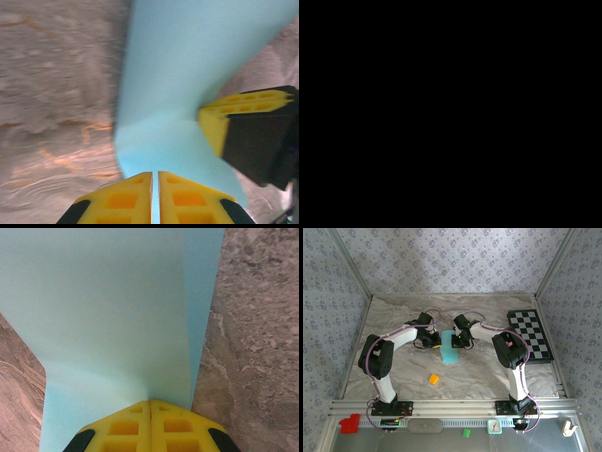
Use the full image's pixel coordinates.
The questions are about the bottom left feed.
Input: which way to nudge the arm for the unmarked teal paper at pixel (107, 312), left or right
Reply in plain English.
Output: To bring the tool in line with the unmarked teal paper at pixel (107, 312), nudge it left.
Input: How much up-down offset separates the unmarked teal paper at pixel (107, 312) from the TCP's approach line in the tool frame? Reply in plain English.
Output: The vertical component of the unmarked teal paper at pixel (107, 312)'s offset from the gripper axis, in the wrist image, is 0.05 m up.
